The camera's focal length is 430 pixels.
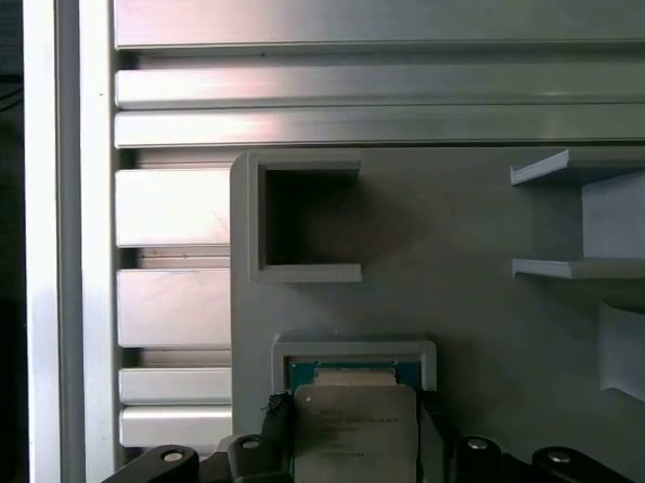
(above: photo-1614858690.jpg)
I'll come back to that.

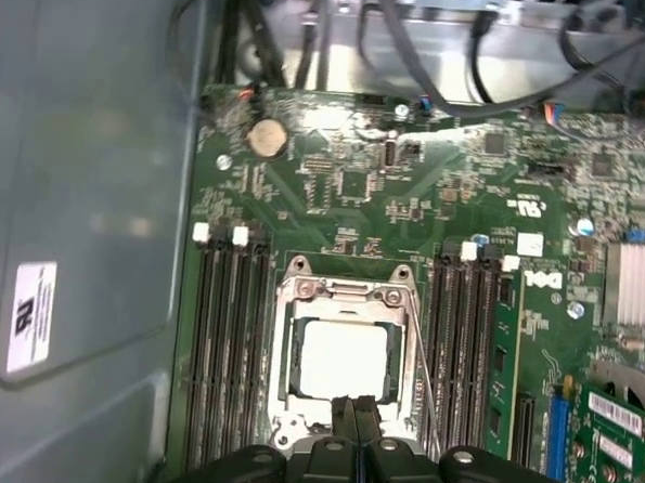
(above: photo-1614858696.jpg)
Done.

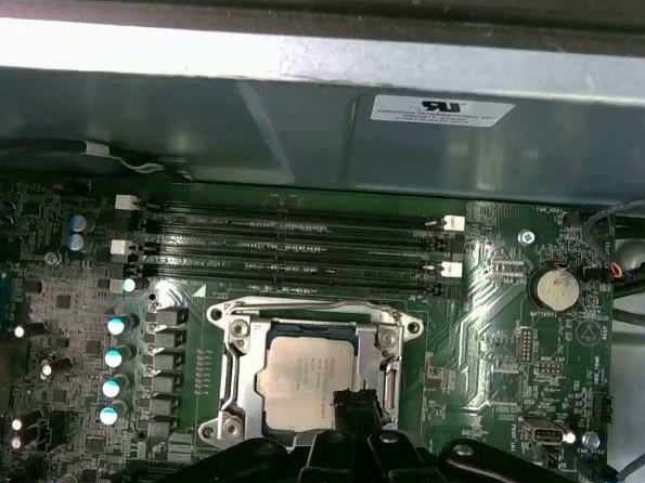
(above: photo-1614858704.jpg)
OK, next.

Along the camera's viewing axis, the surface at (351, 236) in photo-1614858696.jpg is 23.2 cm out.
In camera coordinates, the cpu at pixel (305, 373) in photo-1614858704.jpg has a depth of 19.7 cm.
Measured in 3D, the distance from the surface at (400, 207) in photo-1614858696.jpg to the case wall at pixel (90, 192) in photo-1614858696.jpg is 14.8 cm.
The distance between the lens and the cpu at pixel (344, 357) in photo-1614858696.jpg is 22.1 cm.
